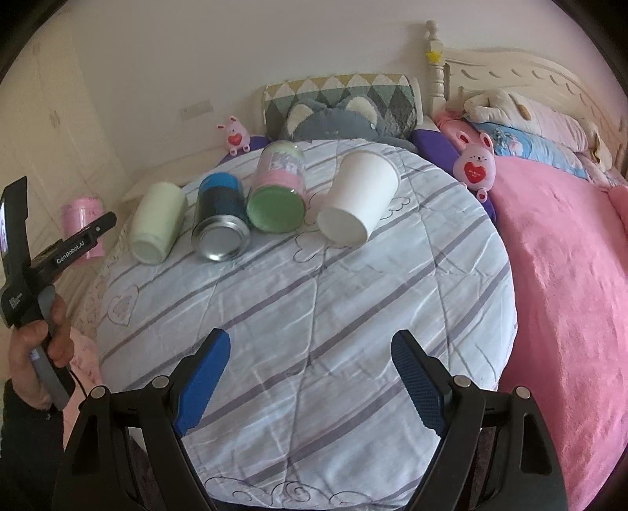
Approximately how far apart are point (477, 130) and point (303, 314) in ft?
3.581

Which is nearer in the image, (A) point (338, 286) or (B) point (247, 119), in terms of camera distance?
(A) point (338, 286)

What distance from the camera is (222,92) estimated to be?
1.021 m

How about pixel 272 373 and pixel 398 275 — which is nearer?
pixel 272 373

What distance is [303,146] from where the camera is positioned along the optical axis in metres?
0.442

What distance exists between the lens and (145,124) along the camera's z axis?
3.860ft

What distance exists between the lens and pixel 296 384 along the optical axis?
16.2 cm

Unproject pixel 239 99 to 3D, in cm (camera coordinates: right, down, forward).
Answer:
(-38.6, -92.4, 104.9)

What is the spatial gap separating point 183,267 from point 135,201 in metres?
1.460

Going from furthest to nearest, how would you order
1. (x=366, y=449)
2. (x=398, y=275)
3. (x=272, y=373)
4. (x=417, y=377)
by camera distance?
(x=398, y=275)
(x=272, y=373)
(x=366, y=449)
(x=417, y=377)

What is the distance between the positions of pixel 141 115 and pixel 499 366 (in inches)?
78.62

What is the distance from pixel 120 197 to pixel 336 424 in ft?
7.266

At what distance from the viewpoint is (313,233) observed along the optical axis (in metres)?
0.266

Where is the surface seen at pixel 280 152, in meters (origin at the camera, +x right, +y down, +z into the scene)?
(-0.039, -0.150, 0.286)

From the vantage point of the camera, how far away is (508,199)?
46.5 centimetres

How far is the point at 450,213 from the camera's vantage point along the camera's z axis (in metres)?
0.248

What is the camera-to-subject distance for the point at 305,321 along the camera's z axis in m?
0.197

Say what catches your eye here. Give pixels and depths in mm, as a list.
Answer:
- black-and-blue tin (221,224): 228 mm
- white paper cup (357,197): 212 mm
- striped quilt (333,315): 195 mm
- pink-and-green jar (278,192): 240 mm
- pale green cup (157,224): 266 mm
